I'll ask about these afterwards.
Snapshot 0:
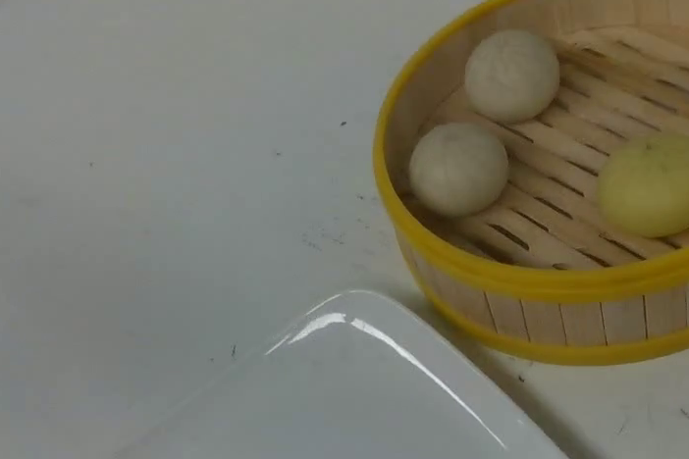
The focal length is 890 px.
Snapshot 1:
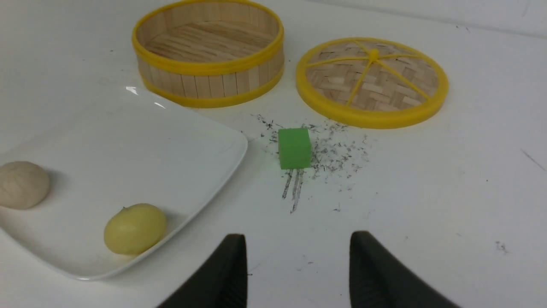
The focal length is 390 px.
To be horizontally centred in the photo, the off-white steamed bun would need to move right.
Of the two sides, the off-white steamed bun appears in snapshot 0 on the right.
